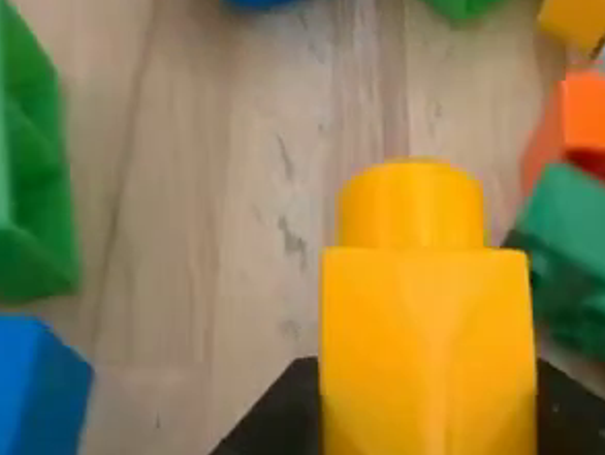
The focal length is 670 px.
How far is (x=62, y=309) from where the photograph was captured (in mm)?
152

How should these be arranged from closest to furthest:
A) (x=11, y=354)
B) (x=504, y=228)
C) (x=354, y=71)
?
(x=11, y=354)
(x=504, y=228)
(x=354, y=71)

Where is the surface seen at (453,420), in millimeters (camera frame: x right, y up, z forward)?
(20, -26, 87)

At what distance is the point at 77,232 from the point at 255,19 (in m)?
0.08

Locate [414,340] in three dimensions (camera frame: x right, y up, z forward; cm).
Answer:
(1.6, -1.6, 9.2)

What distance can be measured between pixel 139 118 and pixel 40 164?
0.03 meters

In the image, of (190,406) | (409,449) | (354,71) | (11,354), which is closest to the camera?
(409,449)

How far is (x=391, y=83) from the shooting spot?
0.18m

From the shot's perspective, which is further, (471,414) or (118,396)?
(118,396)

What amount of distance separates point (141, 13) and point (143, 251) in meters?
0.07

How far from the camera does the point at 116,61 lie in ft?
0.61

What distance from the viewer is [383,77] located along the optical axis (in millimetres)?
183

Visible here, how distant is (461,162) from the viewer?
0.17 m

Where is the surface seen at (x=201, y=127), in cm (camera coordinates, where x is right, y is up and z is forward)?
(-2.5, 2.5, 17.5)

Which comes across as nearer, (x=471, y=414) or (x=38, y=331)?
(x=471, y=414)

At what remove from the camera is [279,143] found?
173 millimetres

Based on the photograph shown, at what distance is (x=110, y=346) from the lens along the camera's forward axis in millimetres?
148

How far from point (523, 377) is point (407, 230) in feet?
0.09

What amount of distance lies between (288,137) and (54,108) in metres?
0.06

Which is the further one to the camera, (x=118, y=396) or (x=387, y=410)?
(x=118, y=396)

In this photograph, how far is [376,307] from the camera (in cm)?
9.5

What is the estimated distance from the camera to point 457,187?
106 millimetres

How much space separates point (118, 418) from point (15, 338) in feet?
0.11
